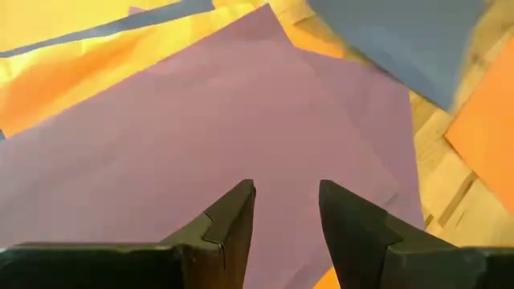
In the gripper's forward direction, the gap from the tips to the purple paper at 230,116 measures 13.0 cm.
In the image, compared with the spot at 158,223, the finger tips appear higher.
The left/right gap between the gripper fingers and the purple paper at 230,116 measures 3.5 cm to the left.
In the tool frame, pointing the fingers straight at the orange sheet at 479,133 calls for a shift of 26.3 cm to the right and 3.8 cm down.
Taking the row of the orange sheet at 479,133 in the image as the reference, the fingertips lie below it.
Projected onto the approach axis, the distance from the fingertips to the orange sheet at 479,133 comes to 21.2 cm.
